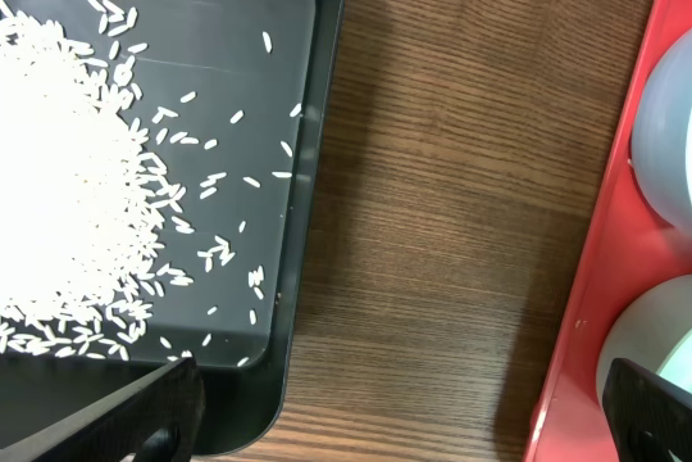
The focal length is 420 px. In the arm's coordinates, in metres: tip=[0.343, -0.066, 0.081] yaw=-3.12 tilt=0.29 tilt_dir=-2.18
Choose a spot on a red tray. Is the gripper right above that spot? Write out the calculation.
Red tray: pixel (638, 252)
Where the gripper would land: (368, 263)
Gap right in the image ~ 0.134 m
Gap up in the image ~ 0.000 m
Image right, in the arm's axes = (cos(yaw), sin(yaw)) = (cos(-3.12), sin(-3.12)) = (-1.000, -0.022)
Image up, in the arm's axes = (-sin(yaw), cos(yaw)) = (0.022, -1.000)
Move = gap right * image right + gap up * image up = 0.134 * (-1.000, -0.022) + 0.000 * (0.022, -1.000) = (-0.134, -0.003) m
New position = tip + move = (0.343, -0.066) + (-0.134, -0.003) = (0.209, -0.069) m
Length of the move = sqrt((-0.134)**2 + (-0.003)**2) = 0.134 m
Lined up (within 0.02 m)? 0.134 >= 0.02, so no
